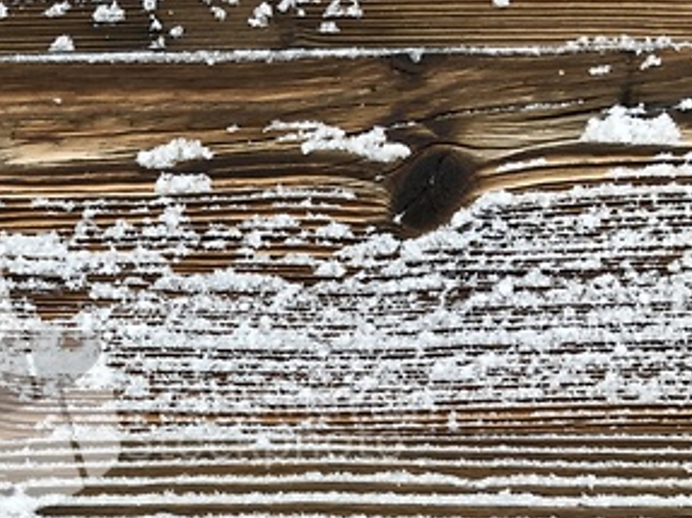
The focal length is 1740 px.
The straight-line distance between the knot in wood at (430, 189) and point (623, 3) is 9cm.
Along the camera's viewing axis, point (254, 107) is 60cm out.
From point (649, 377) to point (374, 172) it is 12cm.
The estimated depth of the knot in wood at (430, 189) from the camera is 60cm.
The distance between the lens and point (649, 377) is 62cm.
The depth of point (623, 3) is 59cm.
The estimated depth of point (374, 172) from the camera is 60cm.
